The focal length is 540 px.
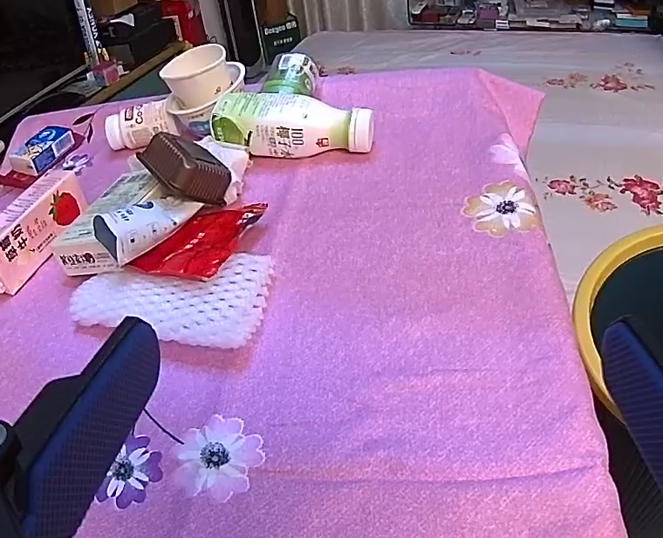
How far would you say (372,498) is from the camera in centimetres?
24.9

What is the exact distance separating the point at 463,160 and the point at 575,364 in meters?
0.233

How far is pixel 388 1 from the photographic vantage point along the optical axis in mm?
2758

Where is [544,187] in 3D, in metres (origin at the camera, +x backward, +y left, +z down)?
(-1.281, -0.543, -0.199)

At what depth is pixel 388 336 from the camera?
327mm

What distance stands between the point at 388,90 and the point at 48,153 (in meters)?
0.414

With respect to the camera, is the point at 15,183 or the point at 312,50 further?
the point at 312,50

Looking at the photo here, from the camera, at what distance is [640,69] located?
174.7 cm

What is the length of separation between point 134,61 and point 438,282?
213.3cm

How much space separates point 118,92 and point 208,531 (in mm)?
2062

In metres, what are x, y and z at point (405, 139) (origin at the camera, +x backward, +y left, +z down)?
(-0.499, -0.070, -0.123)

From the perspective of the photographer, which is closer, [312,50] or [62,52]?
[62,52]

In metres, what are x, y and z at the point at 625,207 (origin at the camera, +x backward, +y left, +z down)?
(-1.164, -0.713, -0.130)

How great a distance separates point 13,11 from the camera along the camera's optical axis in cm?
166.9

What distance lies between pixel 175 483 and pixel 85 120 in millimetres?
540

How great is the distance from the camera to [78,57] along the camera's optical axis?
6.641ft

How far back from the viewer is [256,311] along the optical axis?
333 millimetres

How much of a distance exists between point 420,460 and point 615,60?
215.2cm

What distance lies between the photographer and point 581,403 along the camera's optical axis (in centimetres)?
26.3

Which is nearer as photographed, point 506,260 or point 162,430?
point 162,430

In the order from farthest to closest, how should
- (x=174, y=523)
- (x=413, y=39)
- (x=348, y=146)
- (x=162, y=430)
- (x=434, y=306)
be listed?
(x=413, y=39) → (x=348, y=146) → (x=434, y=306) → (x=162, y=430) → (x=174, y=523)

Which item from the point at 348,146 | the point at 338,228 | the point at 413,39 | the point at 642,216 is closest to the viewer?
the point at 338,228

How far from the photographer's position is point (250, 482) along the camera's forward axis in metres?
0.264
